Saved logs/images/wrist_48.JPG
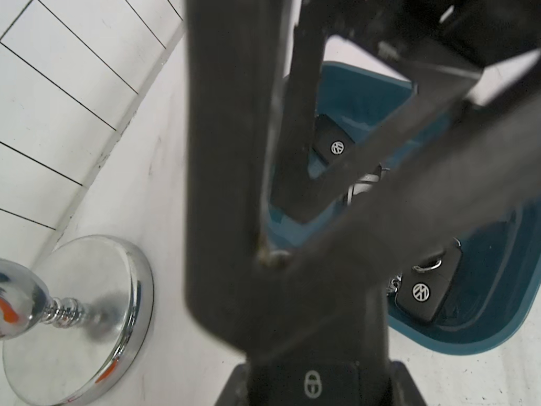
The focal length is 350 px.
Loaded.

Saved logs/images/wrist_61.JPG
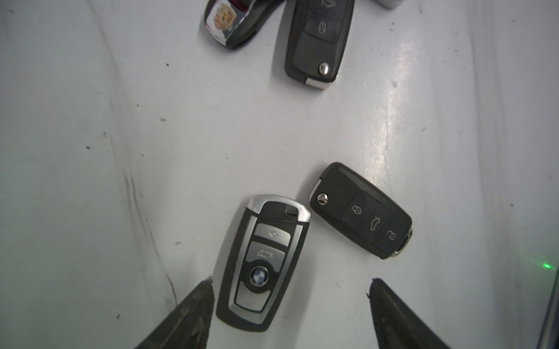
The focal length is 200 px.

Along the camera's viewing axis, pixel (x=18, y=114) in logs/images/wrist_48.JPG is 0.412 m out.
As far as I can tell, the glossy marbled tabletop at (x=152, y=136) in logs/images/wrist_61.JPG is 0.119 m from the camera.
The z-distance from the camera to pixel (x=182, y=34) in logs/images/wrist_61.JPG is 0.118 m.
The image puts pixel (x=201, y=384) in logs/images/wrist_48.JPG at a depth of 0.310 m.
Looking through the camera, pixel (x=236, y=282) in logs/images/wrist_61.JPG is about 0.111 m away.
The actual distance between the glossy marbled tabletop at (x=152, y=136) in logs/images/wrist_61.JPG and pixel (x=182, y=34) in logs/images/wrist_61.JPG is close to 0.060 m.
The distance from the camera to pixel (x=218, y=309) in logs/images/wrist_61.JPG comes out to 0.113 m.
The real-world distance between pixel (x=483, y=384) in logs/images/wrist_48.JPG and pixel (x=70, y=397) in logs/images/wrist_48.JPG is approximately 0.328 m.
